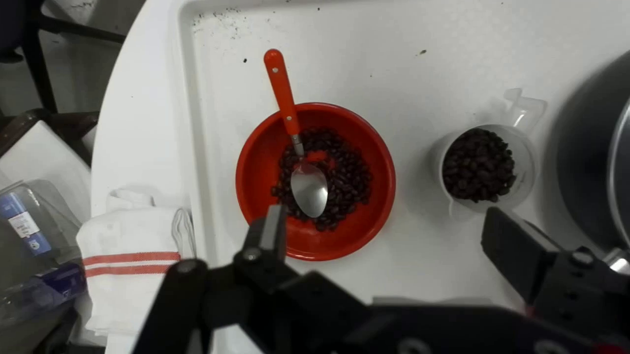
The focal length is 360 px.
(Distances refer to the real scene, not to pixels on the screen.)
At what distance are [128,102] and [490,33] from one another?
0.417 m

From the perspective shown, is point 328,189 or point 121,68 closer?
point 328,189

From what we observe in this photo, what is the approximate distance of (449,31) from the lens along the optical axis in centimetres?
38.4

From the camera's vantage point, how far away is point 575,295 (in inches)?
3.64

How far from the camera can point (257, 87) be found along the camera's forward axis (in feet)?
1.354

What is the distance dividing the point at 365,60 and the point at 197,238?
0.889ft

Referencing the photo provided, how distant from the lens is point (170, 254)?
412mm

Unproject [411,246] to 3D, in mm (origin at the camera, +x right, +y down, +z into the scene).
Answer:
(110, 79, 409)

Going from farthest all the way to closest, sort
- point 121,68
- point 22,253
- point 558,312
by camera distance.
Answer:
point 22,253, point 121,68, point 558,312

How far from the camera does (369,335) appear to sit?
7.6 centimetres

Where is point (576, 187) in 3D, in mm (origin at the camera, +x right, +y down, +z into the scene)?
(241, 10, 332)

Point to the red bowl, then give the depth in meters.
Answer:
(263, 177), 0.401 meters

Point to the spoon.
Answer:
(291, 125)

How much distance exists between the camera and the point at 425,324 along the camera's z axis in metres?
0.088

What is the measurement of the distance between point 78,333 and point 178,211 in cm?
43.4

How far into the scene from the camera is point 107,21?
118.8cm

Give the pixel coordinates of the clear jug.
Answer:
[526, 169]

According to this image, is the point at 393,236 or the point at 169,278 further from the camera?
the point at 393,236

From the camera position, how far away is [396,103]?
39.8 centimetres

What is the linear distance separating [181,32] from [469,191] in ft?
1.131
